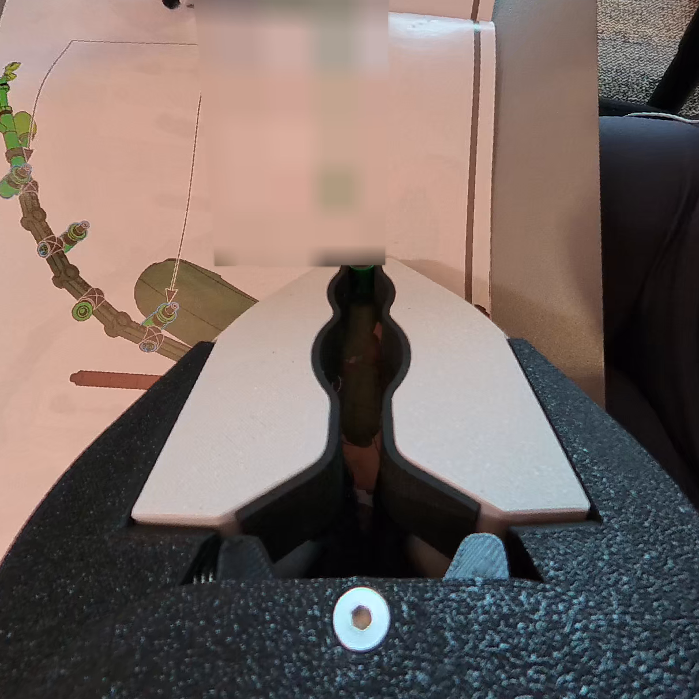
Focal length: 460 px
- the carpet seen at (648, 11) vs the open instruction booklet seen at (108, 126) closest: the open instruction booklet
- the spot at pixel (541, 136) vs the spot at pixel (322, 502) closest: the spot at pixel (322, 502)
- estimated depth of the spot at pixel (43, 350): 5.6 inches
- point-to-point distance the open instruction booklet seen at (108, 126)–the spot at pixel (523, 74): 5.8 inches
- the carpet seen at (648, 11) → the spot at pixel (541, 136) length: 48.2 inches
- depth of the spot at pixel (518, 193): 5.8 inches
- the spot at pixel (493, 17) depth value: 6.2 inches
